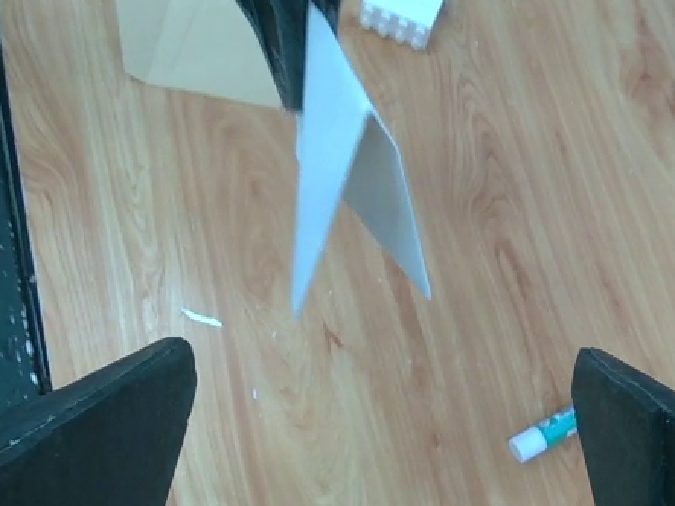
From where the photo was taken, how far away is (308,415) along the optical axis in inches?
19.29

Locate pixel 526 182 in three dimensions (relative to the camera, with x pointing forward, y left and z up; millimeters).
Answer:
(558, -165, 62)

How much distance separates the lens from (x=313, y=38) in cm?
18.9

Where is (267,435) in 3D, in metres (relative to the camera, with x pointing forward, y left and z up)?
(0.484, 0.050, -0.134)

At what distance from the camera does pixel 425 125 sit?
56.8 cm

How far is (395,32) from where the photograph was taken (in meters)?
0.581

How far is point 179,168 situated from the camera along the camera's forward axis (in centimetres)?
54.2

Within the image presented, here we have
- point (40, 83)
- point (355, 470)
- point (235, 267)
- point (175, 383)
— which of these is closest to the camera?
point (175, 383)

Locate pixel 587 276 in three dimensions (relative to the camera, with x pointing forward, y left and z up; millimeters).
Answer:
(535, -213, -20)

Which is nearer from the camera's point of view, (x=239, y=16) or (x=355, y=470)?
(x=355, y=470)

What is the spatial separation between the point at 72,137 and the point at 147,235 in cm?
10.1

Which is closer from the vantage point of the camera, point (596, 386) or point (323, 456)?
point (596, 386)

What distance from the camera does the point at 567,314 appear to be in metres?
0.524

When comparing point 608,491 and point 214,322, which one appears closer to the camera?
point 608,491

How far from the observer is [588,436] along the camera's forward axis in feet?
0.422

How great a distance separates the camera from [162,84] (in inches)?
22.11

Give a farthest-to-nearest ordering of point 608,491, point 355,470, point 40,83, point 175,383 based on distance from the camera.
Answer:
point 40,83, point 355,470, point 175,383, point 608,491

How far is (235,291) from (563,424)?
0.271 metres

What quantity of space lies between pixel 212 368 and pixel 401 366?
0.468ft

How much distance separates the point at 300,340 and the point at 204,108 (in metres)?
0.209

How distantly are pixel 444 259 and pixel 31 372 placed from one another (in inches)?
12.60

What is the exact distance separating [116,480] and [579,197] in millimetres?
515

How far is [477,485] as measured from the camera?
48.0 centimetres
